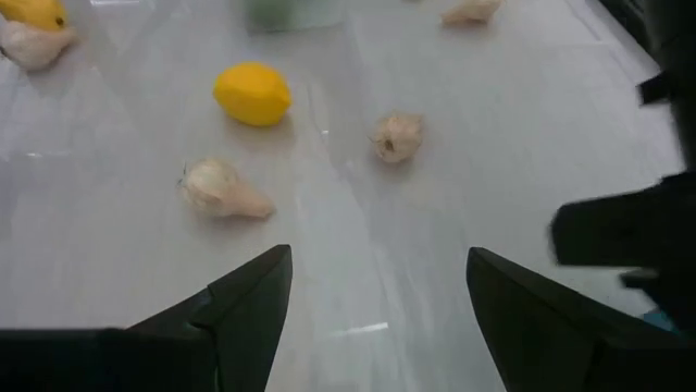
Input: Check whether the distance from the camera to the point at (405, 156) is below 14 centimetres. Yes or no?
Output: No.
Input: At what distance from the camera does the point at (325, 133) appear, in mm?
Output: About 318 millimetres.
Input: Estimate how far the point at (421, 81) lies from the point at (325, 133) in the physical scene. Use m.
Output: About 0.119 metres.
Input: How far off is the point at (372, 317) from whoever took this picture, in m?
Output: About 0.237 metres.
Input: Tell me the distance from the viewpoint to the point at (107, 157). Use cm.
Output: About 29.4 centimetres.
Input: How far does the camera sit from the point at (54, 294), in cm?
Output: About 23.6 centimetres.
